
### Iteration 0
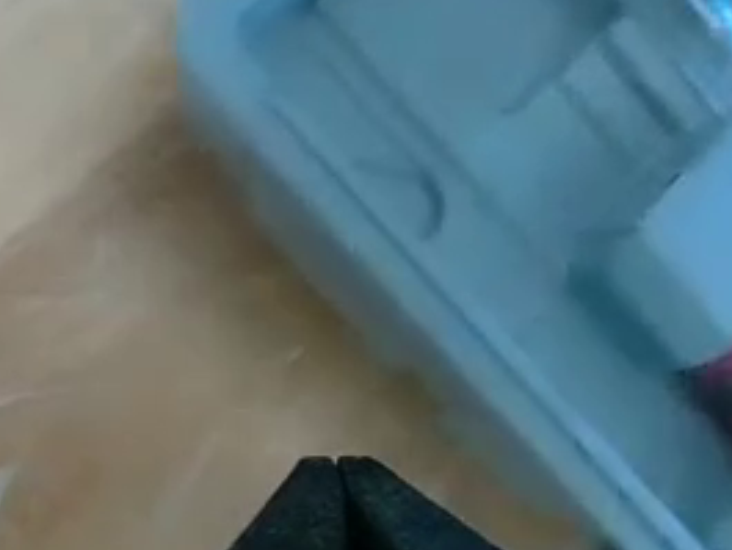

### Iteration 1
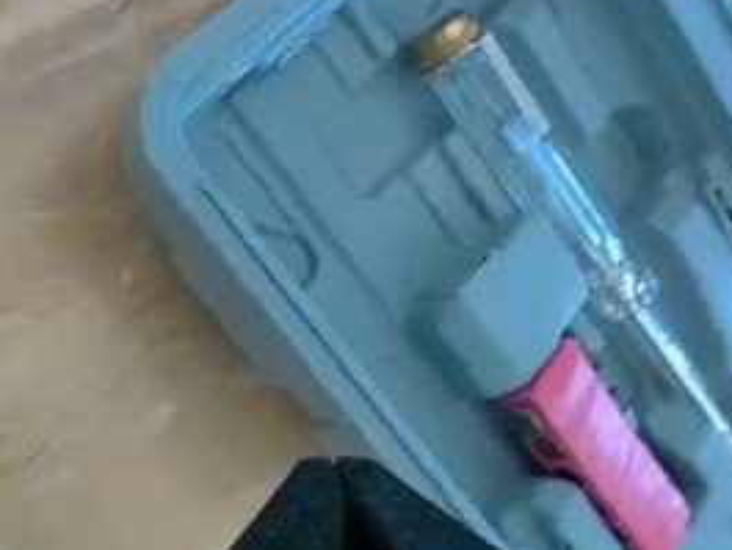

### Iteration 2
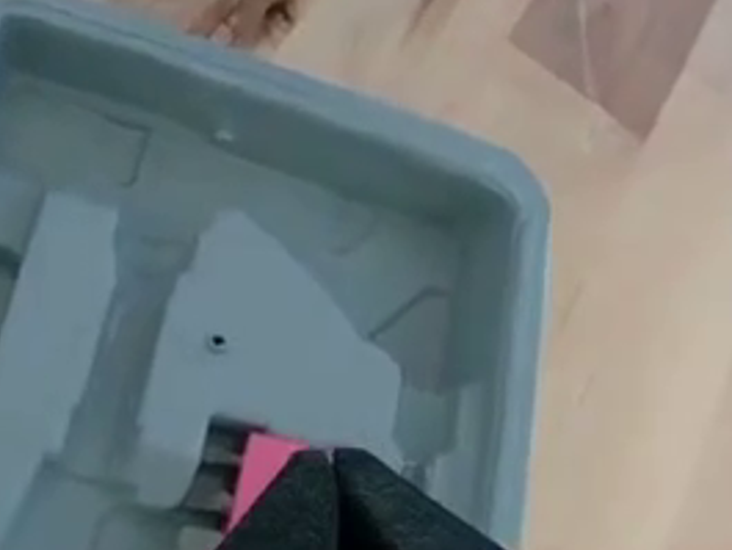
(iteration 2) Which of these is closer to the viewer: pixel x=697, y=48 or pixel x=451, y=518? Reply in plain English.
I'd say pixel x=451, y=518.

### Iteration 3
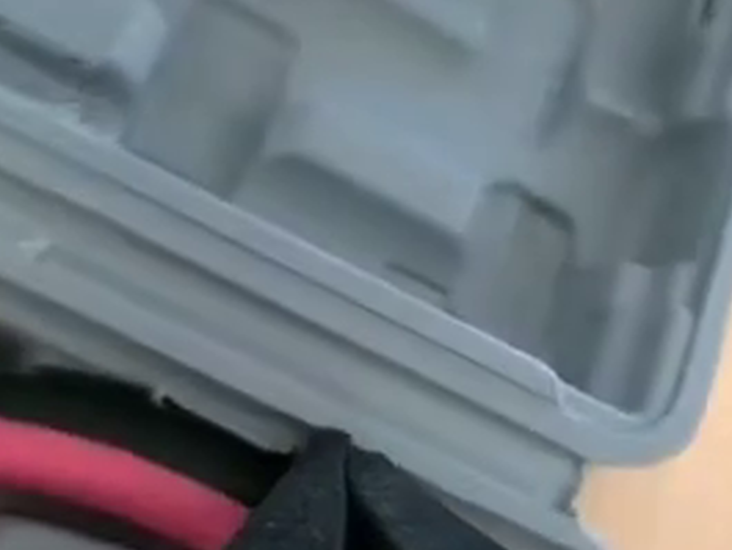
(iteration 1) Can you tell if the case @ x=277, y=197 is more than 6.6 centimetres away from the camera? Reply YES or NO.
YES
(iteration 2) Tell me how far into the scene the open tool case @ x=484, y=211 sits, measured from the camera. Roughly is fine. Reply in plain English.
19 centimetres, roughly.
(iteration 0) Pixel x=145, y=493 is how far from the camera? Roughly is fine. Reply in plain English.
Around 11 centimetres.
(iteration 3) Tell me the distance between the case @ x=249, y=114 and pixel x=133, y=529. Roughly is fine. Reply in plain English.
6 centimetres or so.
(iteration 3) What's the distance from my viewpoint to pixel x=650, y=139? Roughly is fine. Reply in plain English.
Approximately 16 centimetres.
